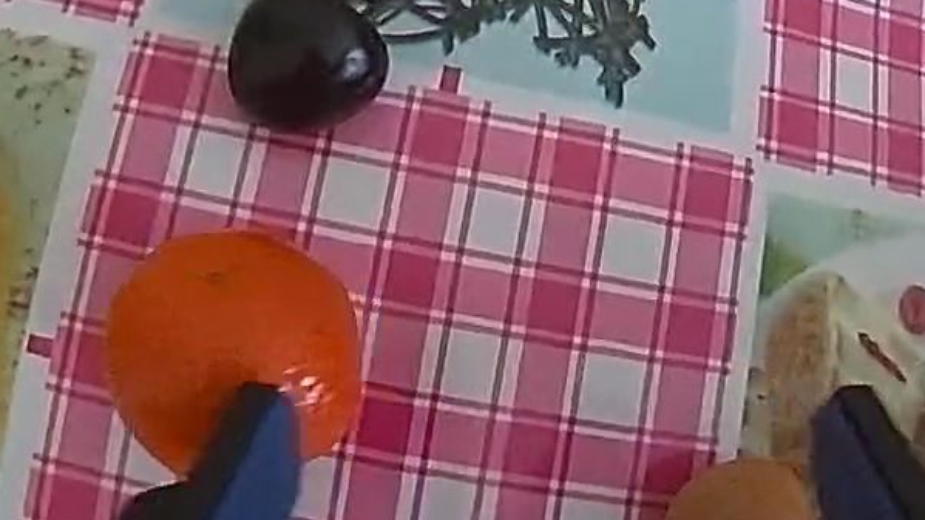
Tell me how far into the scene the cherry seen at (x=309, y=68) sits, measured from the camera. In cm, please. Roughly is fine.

Roughly 16 cm.

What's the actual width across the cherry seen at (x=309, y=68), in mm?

Around 27 mm across.

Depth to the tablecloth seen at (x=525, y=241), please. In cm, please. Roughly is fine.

About 17 cm.

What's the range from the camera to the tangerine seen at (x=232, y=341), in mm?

That's 127 mm.

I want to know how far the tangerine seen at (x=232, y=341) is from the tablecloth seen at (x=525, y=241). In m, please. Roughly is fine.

Close to 0.06 m.

